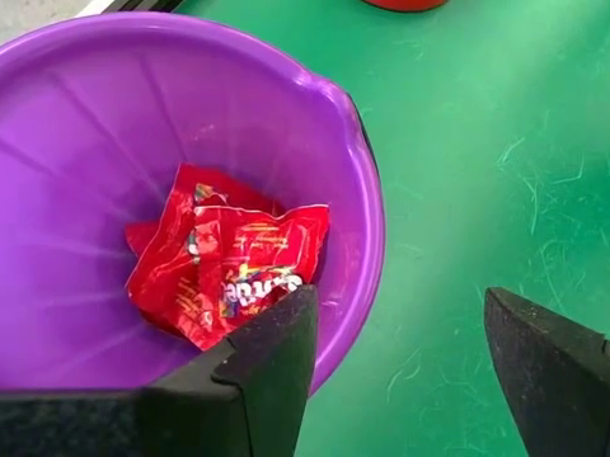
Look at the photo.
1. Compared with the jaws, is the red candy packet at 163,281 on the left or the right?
Left for the red candy packet at 163,281.
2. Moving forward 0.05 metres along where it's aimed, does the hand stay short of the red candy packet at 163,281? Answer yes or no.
yes
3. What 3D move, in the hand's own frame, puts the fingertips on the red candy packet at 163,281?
Move 0.118 metres to the left, 0.043 metres down and 0.099 metres forward.
